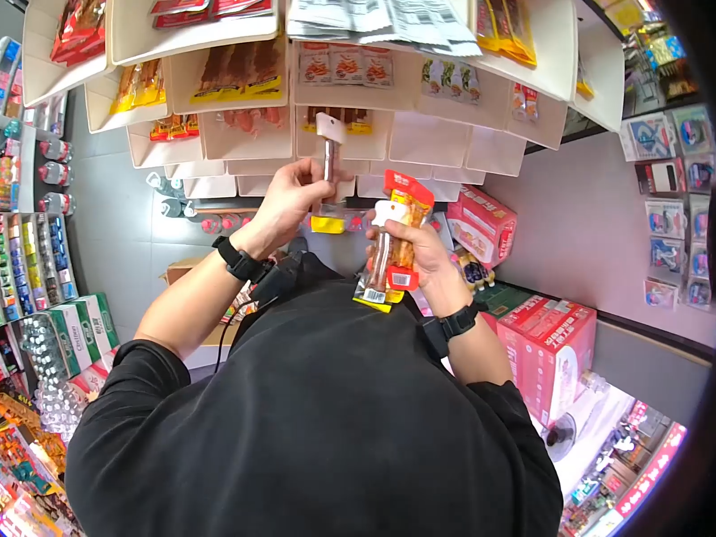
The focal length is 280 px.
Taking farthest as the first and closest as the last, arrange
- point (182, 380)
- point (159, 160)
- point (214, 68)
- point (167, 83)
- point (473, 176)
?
1. point (473, 176)
2. point (159, 160)
3. point (214, 68)
4. point (167, 83)
5. point (182, 380)

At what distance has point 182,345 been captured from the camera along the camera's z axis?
1.033ft

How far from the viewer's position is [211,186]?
870 mm

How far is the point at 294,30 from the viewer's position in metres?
0.192

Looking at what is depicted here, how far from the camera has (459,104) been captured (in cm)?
49.9

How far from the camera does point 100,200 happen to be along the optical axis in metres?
1.067

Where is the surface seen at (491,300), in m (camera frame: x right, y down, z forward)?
(0.638, 0.161, 1.184)

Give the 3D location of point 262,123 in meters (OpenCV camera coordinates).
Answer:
(-0.229, -0.362, 0.587)

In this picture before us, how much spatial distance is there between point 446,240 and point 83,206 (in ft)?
7.131

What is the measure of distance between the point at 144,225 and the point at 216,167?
2.765 ft

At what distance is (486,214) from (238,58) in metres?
1.017

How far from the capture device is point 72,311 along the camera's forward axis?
82.4cm

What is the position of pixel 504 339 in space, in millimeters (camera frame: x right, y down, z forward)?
(615, 298, 996)

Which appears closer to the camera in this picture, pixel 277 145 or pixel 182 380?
pixel 182 380

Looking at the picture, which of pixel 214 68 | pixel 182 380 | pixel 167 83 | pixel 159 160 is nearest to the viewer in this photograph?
pixel 182 380

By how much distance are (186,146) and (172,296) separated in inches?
18.97

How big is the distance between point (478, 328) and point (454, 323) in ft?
0.147

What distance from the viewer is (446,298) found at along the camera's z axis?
1.360 feet

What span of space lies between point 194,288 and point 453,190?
995 mm

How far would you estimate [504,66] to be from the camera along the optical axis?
0.972 ft

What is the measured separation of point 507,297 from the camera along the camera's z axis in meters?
1.142

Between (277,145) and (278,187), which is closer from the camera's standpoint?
(278,187)

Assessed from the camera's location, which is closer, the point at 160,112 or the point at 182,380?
the point at 182,380
